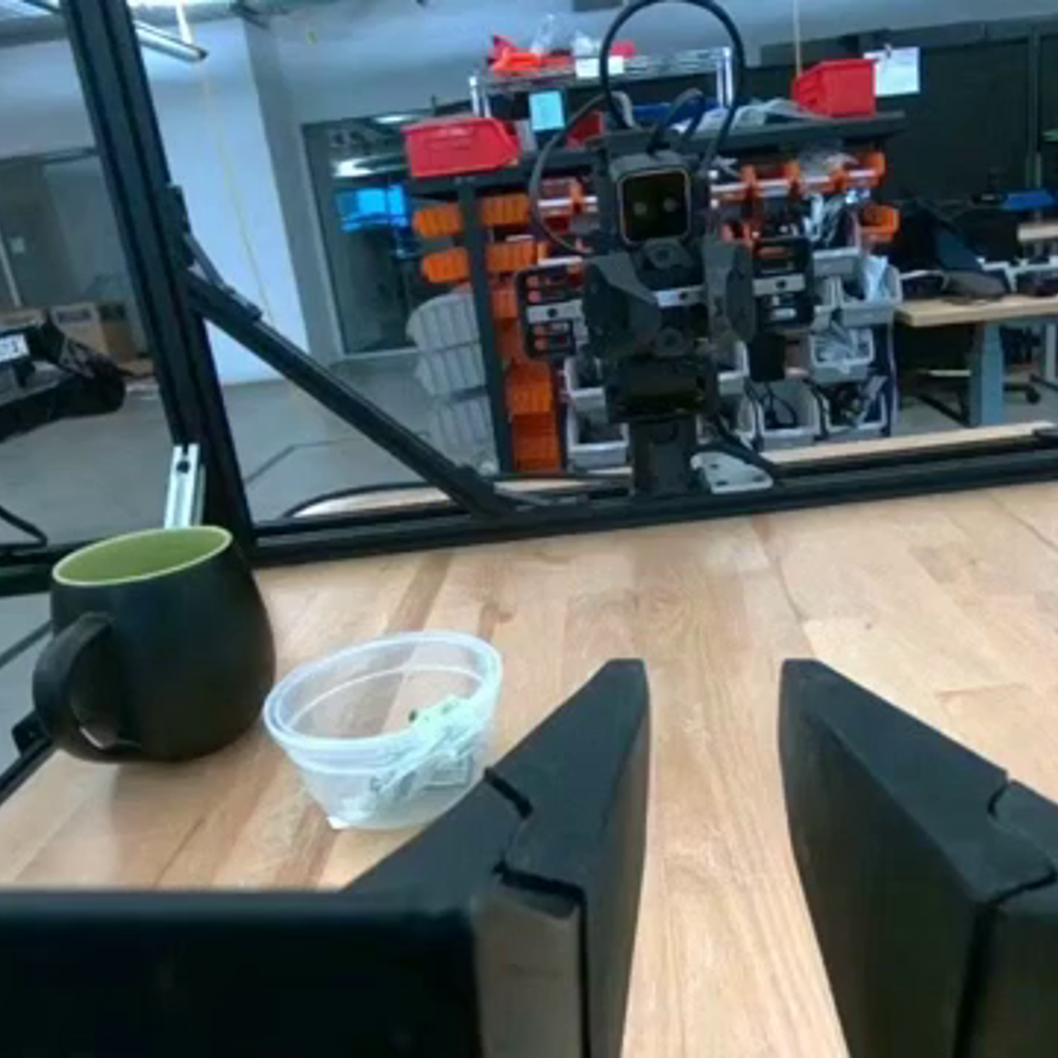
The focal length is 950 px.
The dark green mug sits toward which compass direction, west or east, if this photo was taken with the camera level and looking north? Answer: west
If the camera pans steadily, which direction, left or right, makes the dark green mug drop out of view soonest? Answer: right
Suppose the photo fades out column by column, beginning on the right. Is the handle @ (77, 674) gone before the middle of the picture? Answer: no
